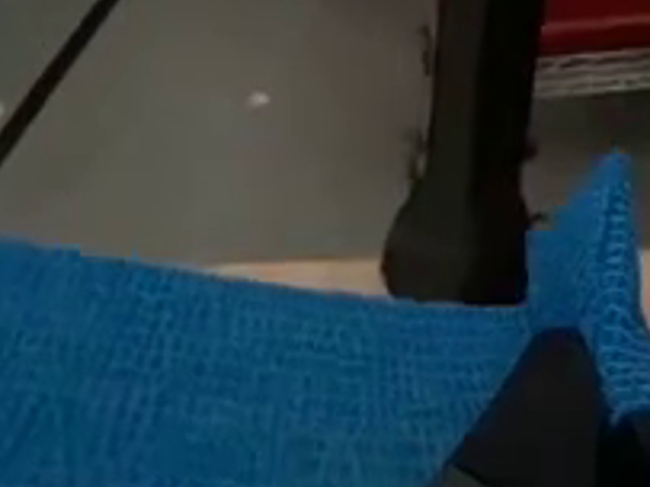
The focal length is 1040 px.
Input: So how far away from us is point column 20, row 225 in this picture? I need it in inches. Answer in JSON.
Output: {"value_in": 94.9}
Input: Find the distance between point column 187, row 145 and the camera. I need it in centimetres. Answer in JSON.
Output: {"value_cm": 253.7}
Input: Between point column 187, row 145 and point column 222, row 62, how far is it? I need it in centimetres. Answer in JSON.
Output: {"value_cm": 38.0}
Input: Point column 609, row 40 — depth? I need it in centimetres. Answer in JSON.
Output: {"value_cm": 182.8}
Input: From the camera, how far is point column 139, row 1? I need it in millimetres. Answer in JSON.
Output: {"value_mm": 3208}
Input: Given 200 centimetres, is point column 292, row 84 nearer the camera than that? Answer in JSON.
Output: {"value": false}
